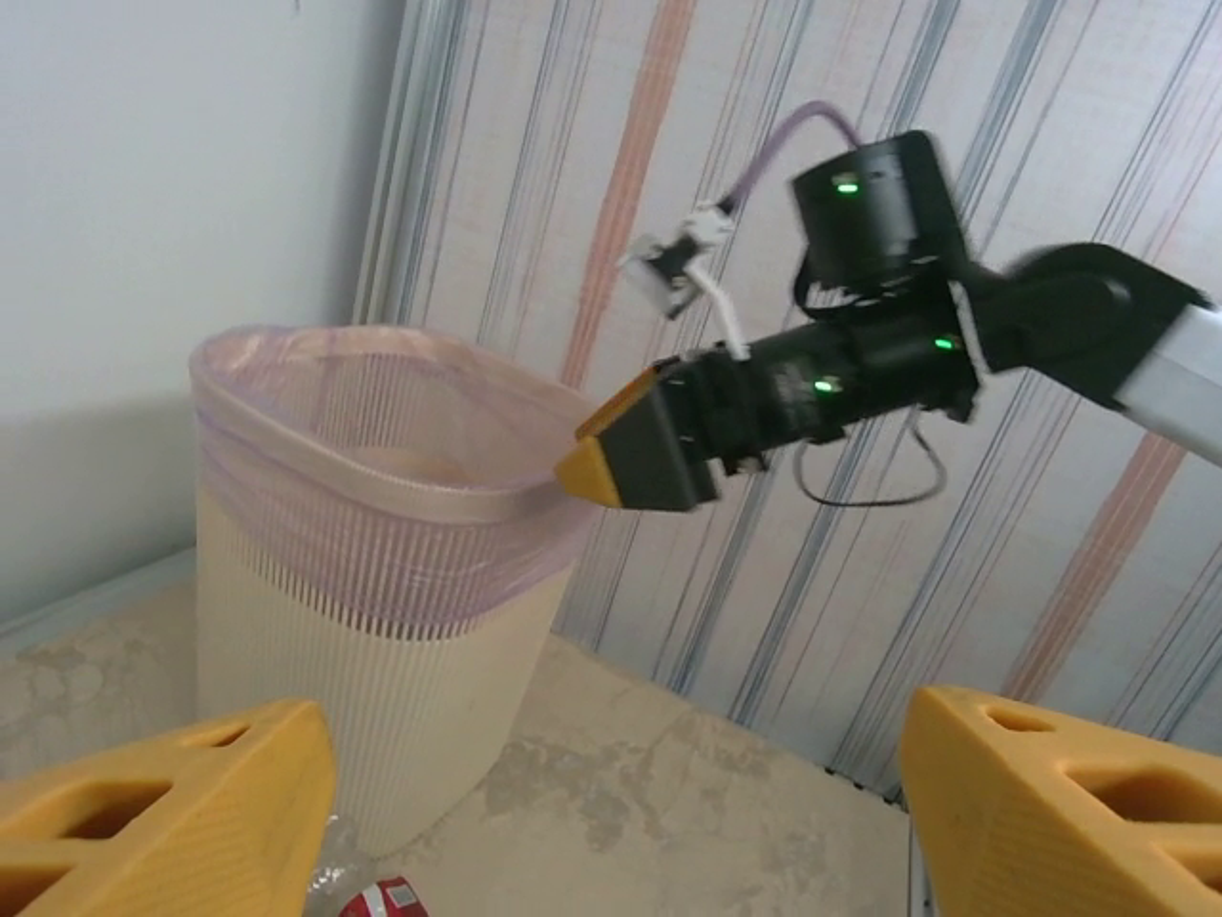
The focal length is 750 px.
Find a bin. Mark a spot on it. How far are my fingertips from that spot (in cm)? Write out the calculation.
Where the fingertips would meet: pixel (609, 725), depth ~ 9.4 cm
Bin: pixel (346, 690), depth ~ 43.6 cm
Ahead = object depth - fingertip depth = 43.6 - 9.4 = 34.2 cm
Right of the fingertips ~ -15.2 cm
Down from the fingertips ~ 10.5 cm
Distance = sqrt(ahead**2 + right**2 + down**2) = sqrt(34.2**2 + (-15.2)**2 + 10.5**2) = 38.9 cm
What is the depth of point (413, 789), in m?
0.497
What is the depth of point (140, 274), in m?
0.661
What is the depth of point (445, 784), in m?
0.530
